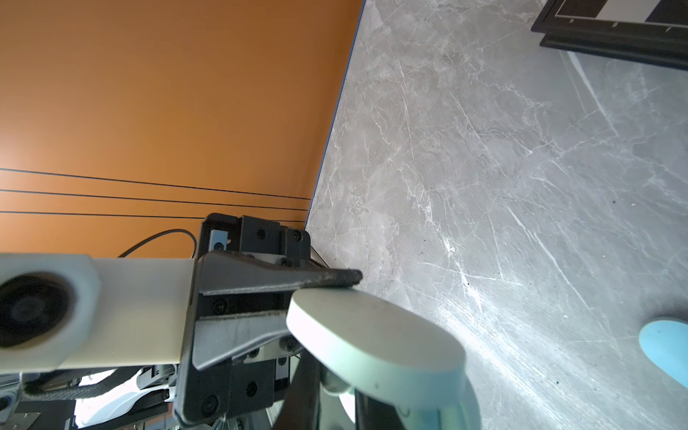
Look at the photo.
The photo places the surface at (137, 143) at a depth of 473 mm.
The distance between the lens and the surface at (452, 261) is 373 mm.
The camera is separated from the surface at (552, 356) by 283 mm.
